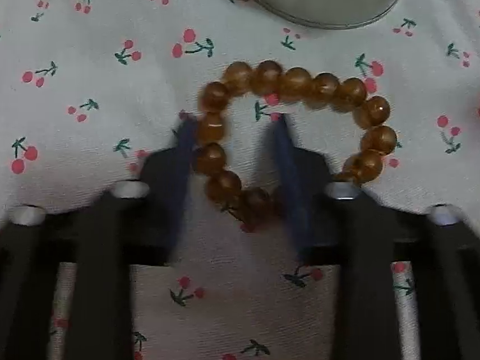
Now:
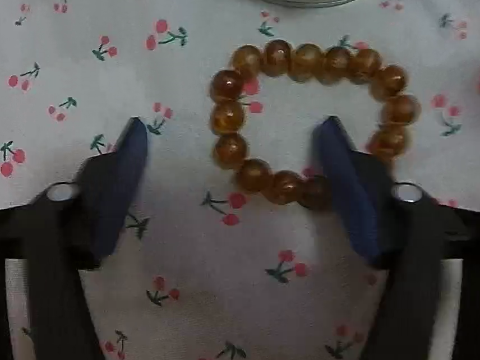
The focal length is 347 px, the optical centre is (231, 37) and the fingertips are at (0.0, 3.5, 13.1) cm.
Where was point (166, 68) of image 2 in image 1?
[192, 76]
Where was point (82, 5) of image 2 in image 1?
[105, 7]
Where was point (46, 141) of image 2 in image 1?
[63, 140]
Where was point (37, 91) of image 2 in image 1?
[53, 89]
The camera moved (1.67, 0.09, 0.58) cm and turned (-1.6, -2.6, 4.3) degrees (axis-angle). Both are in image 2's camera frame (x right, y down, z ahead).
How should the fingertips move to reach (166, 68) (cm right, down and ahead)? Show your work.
Match in image 1: (192, 76)
Lens distortion: small
Without the rotation = (192, 76) rotated by (1.6, 2.6, -4.3) degrees = (211, 68)
Parallax in x = 211 - 166 = 45 px
Pixels from centre = 211 - 231 = -20 px
Depth = (focal length * move right - pixels from centre * move ahead) / parallax = (347 * 1.67 - (-20) * 0.58) / 45 = (579.49 - (-11.6)) / 45 = 591.09 / 45 = 13.1 cm
Right of the camera = (x - centre x) * depth / focal length = (166 - 231) * 13.1 / 347 = -2.5 cm
Down from the camera = (y - centre y) * depth / focal length = (68 - 37) * 13.1 / 347 = 1.2 cm
From the fingertips = (right, down, depth) - fingertips = (-2.5, 1.2, 13.1) - (0.0, 3.5, 13.1) = (-2.5, -2.3, 0.0) cm
Would the fingertips close on that exact spot? no
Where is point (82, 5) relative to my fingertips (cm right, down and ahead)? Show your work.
Match in image 1: (105, 7)
Lens distortion: too large to triangulate
Estimated depth: about 15.1 cm
Right of the camera: about -7.0 cm
Down from the camera: about -1.5 cm
From the fingertips = (right, down, depth) - fingertips = (-7.0, -1.5, 15.1) - (0.0, 3.5, 13.1) = (-7.0, -5.0, 2.0) cm
Would the fingertips close on that exact spot? no
